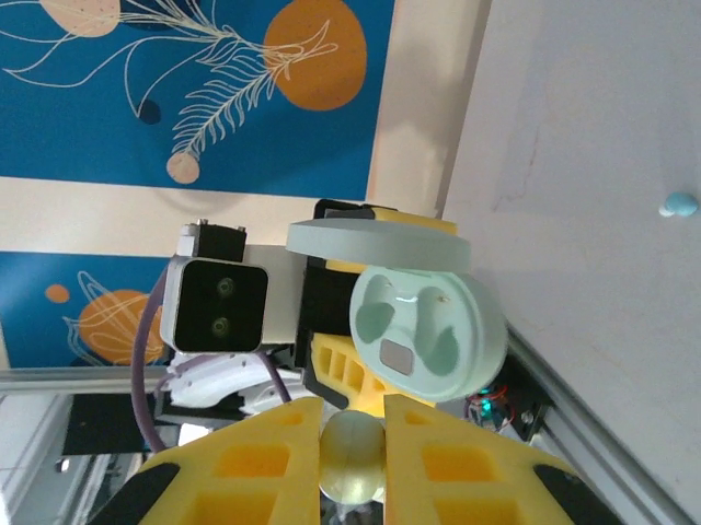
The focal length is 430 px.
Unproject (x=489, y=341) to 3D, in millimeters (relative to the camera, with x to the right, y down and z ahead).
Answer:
(36, 21, 110)

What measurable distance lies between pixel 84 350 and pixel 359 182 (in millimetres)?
597

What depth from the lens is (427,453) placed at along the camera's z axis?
0.069m

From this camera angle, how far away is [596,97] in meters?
0.419

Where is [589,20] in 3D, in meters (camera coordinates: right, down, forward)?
(0.247, -0.245, 0.431)

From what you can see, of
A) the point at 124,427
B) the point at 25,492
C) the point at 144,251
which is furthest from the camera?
the point at 25,492

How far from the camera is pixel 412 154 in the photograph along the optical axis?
2.460 feet

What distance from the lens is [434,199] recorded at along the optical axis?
0.796m

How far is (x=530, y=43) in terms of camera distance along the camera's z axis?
523mm

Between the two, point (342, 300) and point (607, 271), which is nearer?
point (342, 300)

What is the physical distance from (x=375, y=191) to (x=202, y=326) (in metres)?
0.609

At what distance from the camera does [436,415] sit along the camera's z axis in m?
0.079

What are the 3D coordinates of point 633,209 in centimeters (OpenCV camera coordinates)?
(25.2, -4.5, 37.4)

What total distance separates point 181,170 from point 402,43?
15.95 inches

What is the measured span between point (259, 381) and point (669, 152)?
421 mm

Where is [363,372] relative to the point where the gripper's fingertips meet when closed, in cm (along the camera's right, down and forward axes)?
(0.4, 0.7, 6.5)

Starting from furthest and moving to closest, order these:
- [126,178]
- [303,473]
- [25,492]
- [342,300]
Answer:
[25,492] → [126,178] → [342,300] → [303,473]

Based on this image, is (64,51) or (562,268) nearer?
(562,268)

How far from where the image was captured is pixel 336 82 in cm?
67.5

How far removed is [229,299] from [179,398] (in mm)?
331

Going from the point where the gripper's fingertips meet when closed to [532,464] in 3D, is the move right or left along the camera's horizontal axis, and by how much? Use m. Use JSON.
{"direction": "right", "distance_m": 0.026}

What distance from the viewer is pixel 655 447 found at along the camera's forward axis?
0.346m

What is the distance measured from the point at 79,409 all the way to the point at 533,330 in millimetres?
908

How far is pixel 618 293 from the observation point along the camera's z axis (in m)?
0.386

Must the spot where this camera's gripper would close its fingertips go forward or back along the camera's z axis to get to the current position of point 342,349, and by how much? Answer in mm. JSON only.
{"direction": "forward", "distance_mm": 73}

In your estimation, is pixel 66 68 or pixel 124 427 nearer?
pixel 66 68

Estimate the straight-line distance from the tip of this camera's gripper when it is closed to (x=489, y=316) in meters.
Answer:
0.044
